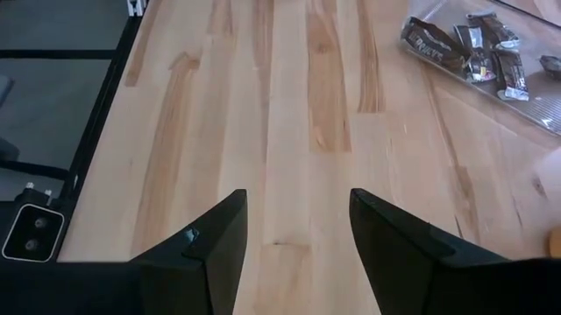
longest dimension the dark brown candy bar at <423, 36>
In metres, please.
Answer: 0.080
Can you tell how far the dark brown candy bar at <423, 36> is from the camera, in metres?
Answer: 0.326
